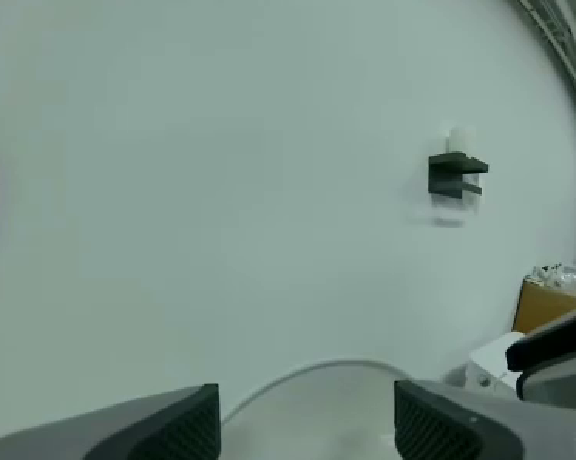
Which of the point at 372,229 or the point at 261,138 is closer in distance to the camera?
the point at 261,138

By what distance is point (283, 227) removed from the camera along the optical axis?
1.508 feet

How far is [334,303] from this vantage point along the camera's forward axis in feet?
1.648

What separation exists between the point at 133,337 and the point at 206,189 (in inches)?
12.19

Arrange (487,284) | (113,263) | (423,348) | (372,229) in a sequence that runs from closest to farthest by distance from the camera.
1. (113,263)
2. (372,229)
3. (423,348)
4. (487,284)

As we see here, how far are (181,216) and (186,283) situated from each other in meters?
0.120

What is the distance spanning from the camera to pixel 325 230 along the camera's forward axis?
19.23 inches

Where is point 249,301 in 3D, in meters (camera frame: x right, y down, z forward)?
(-0.078, 0.140, 0.443)

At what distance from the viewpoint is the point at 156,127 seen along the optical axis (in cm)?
38.1

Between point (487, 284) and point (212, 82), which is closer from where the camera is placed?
point (212, 82)

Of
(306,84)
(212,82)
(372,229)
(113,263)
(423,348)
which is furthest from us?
(423,348)

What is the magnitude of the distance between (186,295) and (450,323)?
2.690 feet

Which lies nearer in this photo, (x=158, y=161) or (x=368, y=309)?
(x=158, y=161)

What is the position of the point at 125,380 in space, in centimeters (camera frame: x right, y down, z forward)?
(-33.8, 28.7, 36.2)

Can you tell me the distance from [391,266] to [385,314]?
13.1 cm

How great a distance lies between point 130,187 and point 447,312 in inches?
36.03

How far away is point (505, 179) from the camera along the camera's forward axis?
73.1 centimetres

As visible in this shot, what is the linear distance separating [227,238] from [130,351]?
11.54 inches

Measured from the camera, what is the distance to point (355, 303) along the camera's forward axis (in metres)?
0.521

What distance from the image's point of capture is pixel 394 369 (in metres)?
0.575

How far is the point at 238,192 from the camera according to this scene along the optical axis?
0.431 m

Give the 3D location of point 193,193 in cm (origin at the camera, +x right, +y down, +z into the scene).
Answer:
(-16.6, -6.7, 40.7)

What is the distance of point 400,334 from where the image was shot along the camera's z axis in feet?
1.892
